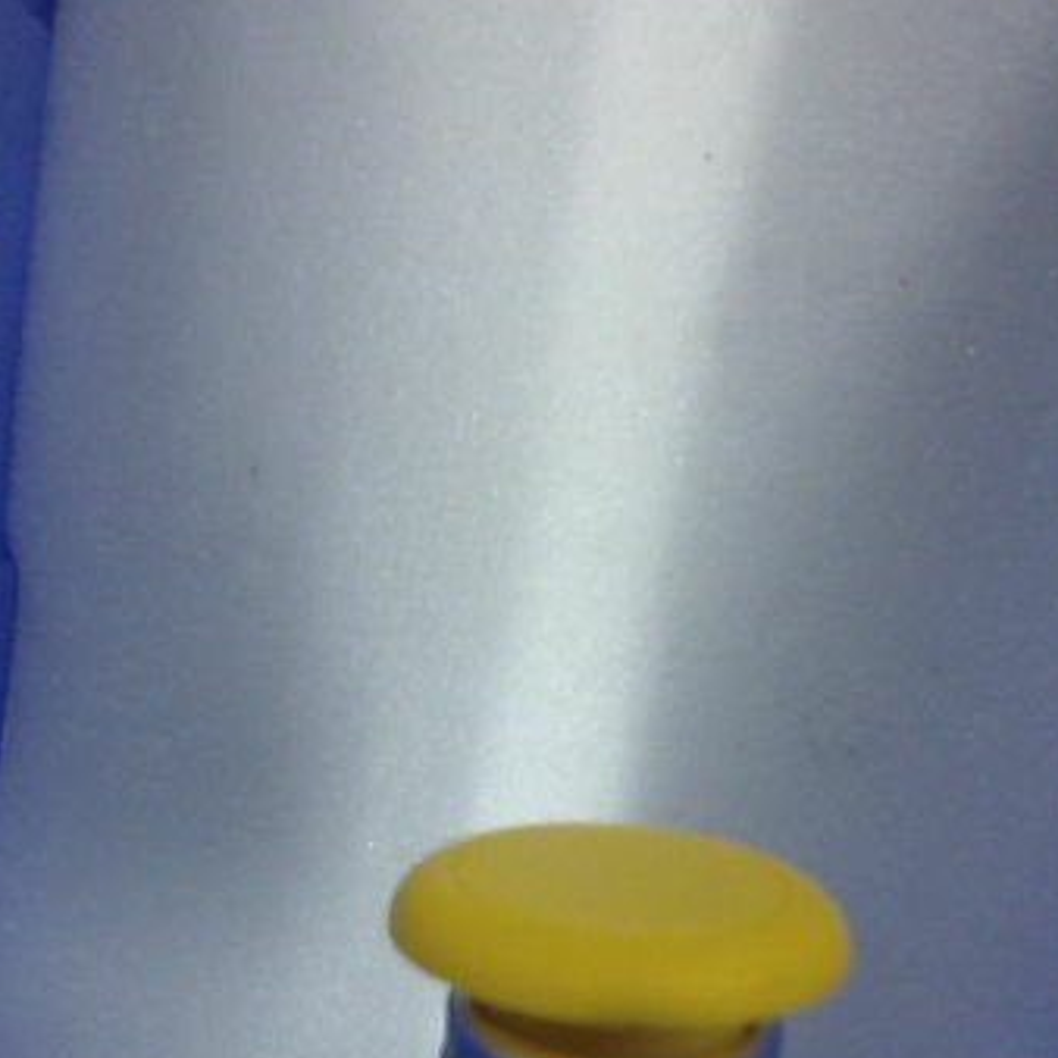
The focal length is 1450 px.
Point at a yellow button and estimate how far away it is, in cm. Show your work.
Position in the image: (605, 928)
Edges: (392, 914), (845, 938)
Apparent size = sqrt((845 - 392)**2 + (938 - 914)**2) = 454 px
Actual size ~ 4.4 cm
Distance from the camera = focal length * actual size / apparent size = 1450 * 4.4 / 454 = 14.1 cm
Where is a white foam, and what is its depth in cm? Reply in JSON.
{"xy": [702, 405], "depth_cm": 21.6}
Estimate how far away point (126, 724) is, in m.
0.227
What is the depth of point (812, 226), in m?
0.211
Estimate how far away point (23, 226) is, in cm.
20.7
